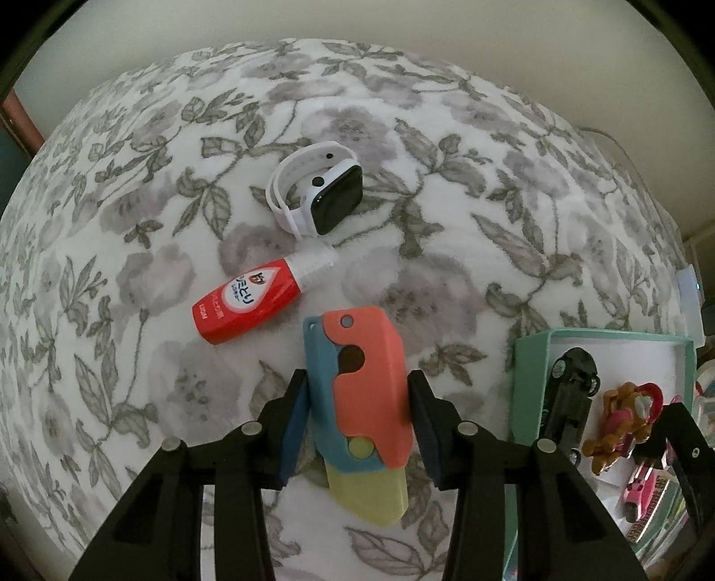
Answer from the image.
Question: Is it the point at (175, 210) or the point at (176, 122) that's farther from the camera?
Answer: The point at (176, 122).

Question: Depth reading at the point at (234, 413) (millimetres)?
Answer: 121 mm.

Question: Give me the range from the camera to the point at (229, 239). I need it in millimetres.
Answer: 143 mm.

